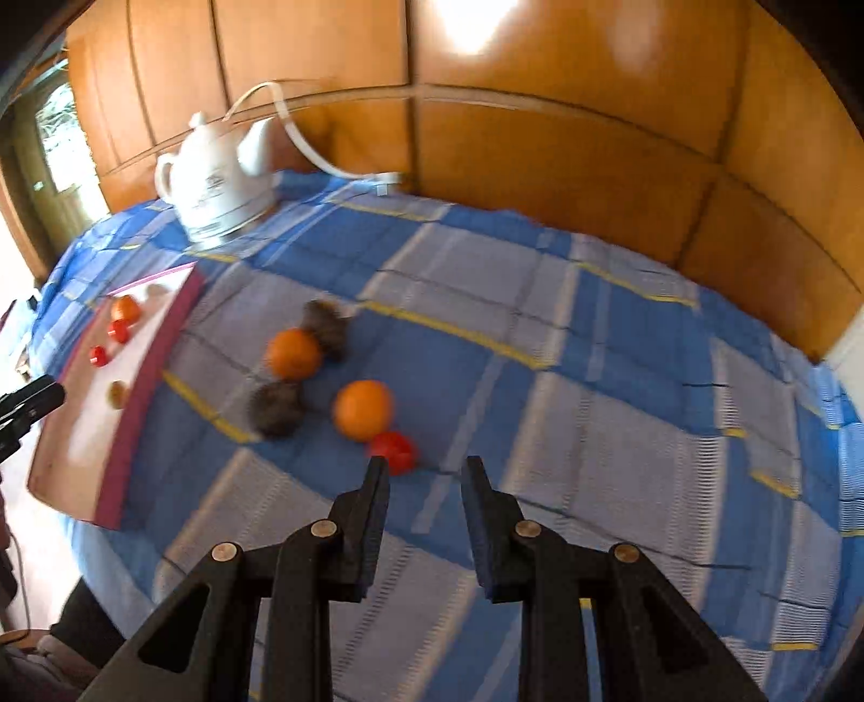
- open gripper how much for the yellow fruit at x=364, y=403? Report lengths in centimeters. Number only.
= 3.9
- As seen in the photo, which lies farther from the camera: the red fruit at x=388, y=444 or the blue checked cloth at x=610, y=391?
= blue checked cloth
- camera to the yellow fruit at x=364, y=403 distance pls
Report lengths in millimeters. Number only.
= 200
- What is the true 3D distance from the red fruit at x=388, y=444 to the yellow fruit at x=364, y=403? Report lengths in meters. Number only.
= 0.029
